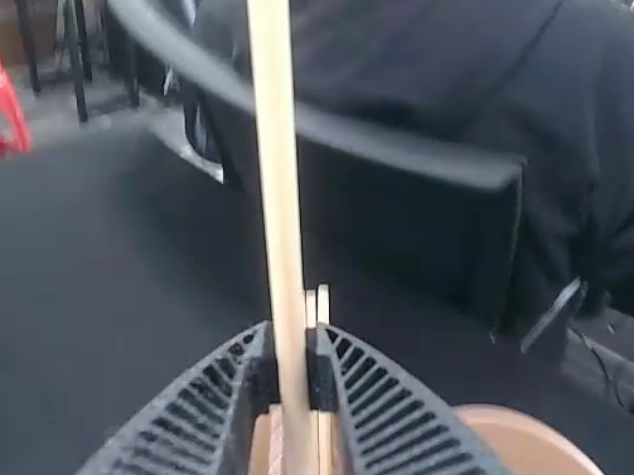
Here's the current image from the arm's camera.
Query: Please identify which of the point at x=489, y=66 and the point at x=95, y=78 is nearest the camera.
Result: point at x=489, y=66
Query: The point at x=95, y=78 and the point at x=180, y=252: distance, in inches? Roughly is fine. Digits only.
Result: 36
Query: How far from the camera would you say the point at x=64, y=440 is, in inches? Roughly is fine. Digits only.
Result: 14
